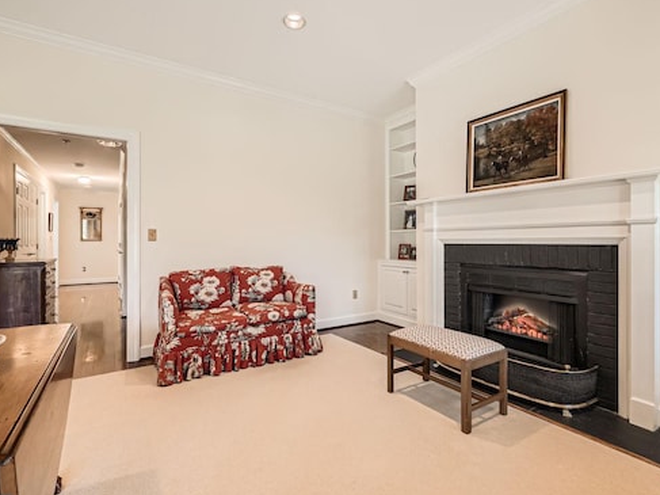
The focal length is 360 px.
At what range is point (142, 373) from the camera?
3131 mm

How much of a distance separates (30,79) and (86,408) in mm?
2576

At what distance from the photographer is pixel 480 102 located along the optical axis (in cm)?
299

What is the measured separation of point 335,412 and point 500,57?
2.98 meters

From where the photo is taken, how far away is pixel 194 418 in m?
2.33

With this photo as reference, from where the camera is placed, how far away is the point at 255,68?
354cm

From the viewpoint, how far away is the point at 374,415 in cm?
228

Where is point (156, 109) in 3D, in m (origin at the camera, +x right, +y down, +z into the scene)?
(-1.62, -1.31, 3.49)

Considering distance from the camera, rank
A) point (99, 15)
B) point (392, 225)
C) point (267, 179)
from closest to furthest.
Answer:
point (99, 15), point (267, 179), point (392, 225)

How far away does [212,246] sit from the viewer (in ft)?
12.5

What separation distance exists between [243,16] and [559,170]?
2573mm

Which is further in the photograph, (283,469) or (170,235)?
(170,235)

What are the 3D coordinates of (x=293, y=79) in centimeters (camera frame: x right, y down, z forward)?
(-37, -177, 376)

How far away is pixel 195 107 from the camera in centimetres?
367

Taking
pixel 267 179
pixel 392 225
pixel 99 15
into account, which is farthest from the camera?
pixel 392 225

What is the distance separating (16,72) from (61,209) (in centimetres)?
760

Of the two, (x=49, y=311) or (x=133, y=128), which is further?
(x=49, y=311)

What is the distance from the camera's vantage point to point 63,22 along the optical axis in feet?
9.34

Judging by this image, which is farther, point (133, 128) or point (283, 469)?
point (133, 128)

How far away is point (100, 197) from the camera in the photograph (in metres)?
9.83

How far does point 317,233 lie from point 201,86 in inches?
79.1

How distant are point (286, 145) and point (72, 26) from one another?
2.06 meters

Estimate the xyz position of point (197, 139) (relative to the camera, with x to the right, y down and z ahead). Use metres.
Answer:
(-1.32, -1.10, 3.69)
